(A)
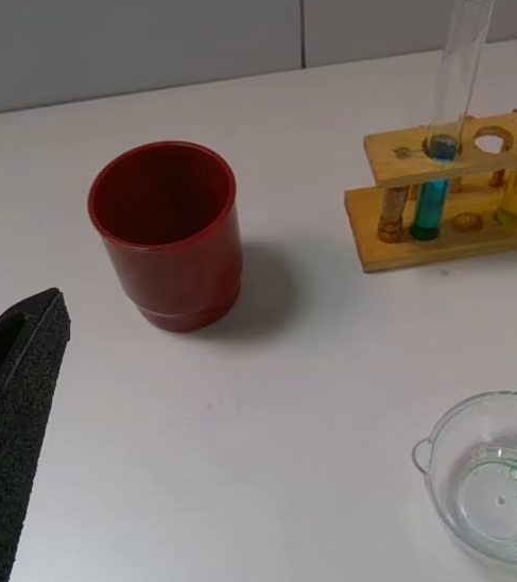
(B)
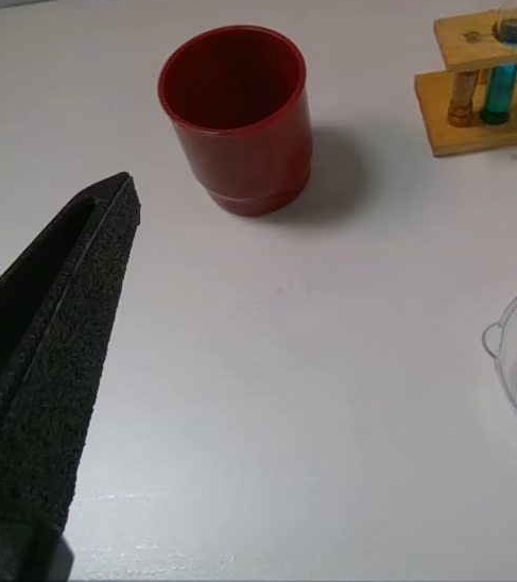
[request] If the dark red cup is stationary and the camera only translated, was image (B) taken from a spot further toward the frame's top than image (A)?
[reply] No
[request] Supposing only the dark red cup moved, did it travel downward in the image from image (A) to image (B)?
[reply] No
